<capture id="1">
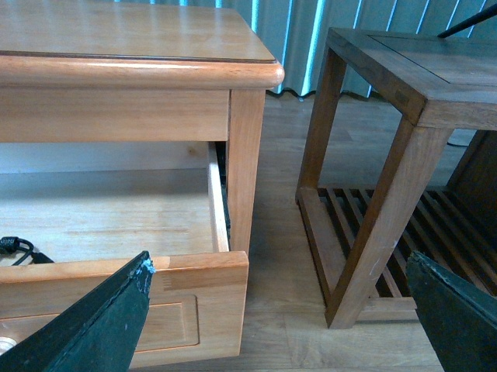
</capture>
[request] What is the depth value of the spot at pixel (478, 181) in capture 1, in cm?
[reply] 89.4 cm
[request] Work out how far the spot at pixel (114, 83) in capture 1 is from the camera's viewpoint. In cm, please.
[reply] 28.7 cm
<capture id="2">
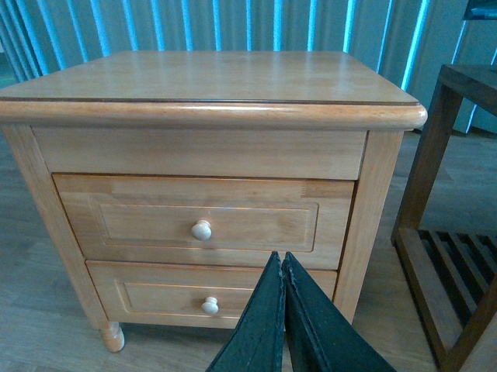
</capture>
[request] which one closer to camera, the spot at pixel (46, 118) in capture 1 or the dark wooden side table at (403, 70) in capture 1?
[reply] The spot at pixel (46, 118) in capture 1
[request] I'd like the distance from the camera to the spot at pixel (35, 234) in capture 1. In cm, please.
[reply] 37.1 cm
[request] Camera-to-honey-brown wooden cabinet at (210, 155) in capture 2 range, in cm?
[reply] 34.6 cm
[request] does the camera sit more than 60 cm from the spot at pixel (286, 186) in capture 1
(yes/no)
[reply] Yes
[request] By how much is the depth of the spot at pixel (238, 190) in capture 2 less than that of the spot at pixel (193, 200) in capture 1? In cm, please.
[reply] 6.6 cm
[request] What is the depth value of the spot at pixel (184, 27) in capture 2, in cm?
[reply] 143.4 cm
